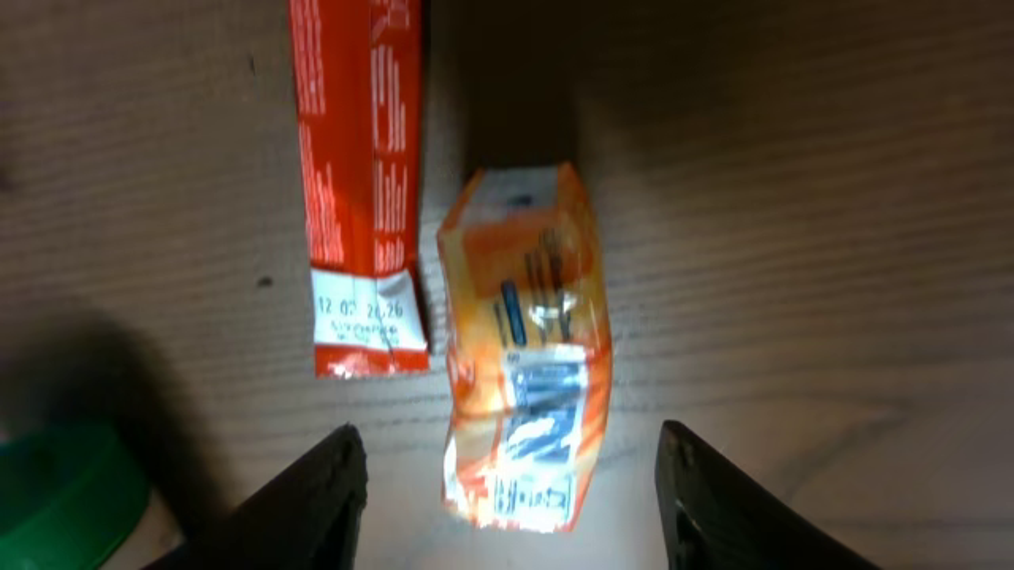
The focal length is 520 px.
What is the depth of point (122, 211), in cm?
14.2
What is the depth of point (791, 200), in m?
0.136
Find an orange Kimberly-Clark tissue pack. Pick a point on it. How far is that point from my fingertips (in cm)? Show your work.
Where the fingertips would meet: pixel (501, 471), depth ≈ 9.5 cm
Orange Kimberly-Clark tissue pack: pixel (529, 345), depth ≈ 9.7 cm
Ahead = object depth − fingertip depth = 9.7 − 9.5 = 0.2 cm
Right of the fingertips ≈ 0.5 cm
Down from the fingertips ≈ -2.3 cm
Total distance = √(ahead² + right² + down²) = √(0.2² + 0.5² + (-2.3)²) = 2.4 cm
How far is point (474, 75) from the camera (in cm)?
12.6
